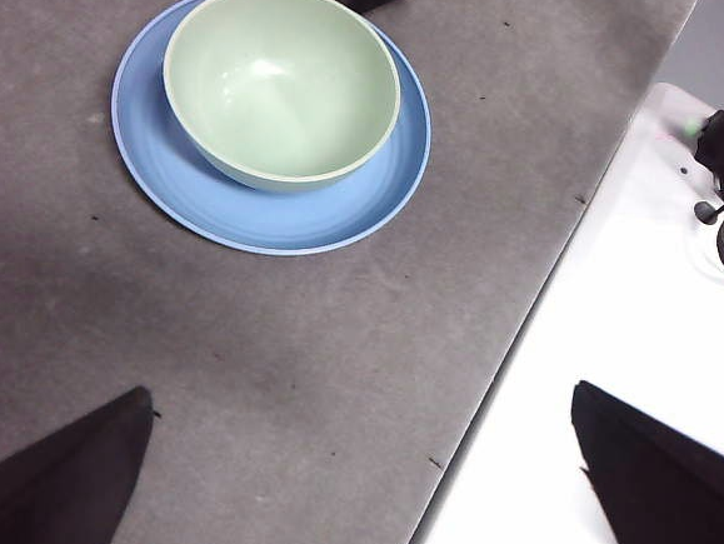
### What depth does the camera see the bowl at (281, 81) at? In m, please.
The bowl at (281, 81) sits about 0.39 meters away.

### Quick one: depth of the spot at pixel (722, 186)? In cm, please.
Estimated at 44 centimeters.

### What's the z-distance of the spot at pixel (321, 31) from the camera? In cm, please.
Approximately 37 centimeters.

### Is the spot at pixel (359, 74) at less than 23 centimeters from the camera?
no

